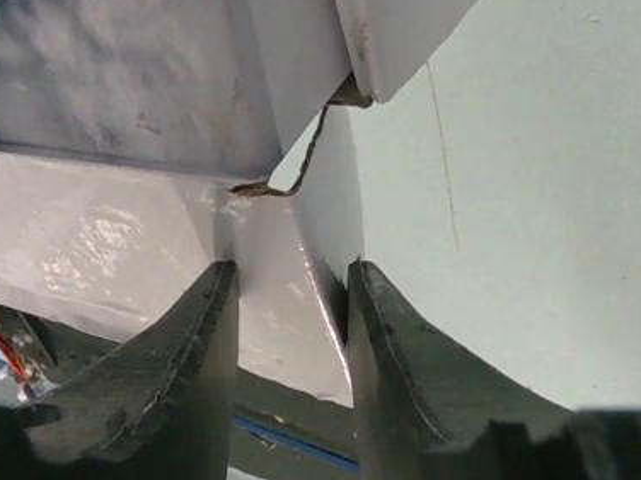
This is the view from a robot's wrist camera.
What's farther from the viewpoint: point [396, 34] or point [217, 68]?
point [396, 34]
How far away from the viewer does point [256, 450] sit?
approx. 434 mm
What's the z-distance of point [352, 29] from the camera?
approx. 126 mm
